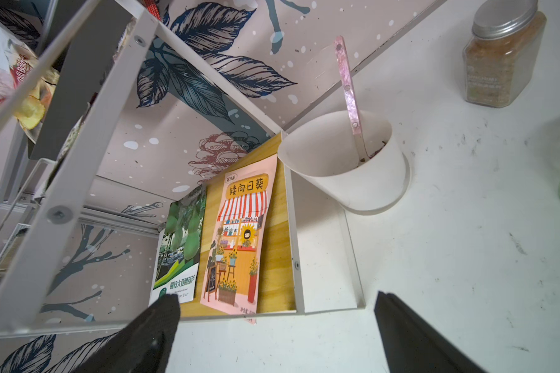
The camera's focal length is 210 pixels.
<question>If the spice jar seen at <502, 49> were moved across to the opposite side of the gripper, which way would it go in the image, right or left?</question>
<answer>left</answer>
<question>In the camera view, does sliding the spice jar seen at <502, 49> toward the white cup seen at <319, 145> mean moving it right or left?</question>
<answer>left</answer>
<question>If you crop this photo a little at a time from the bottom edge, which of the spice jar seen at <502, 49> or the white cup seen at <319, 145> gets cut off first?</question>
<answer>the white cup</answer>
